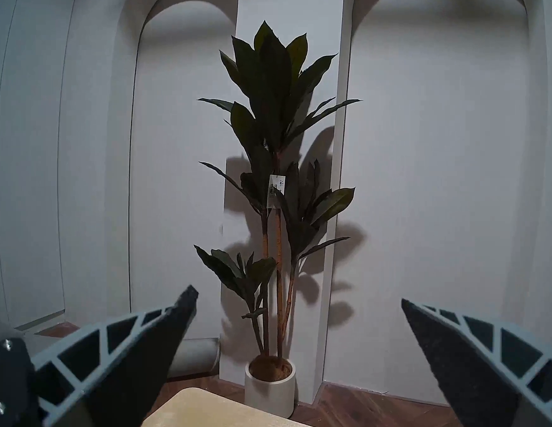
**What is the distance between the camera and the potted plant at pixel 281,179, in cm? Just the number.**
115

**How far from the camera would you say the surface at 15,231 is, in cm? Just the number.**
163

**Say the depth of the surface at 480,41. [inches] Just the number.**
45

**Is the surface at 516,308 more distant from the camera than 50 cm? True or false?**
True

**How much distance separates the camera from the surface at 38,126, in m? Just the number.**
1.69

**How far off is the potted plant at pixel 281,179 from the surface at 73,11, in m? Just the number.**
1.83

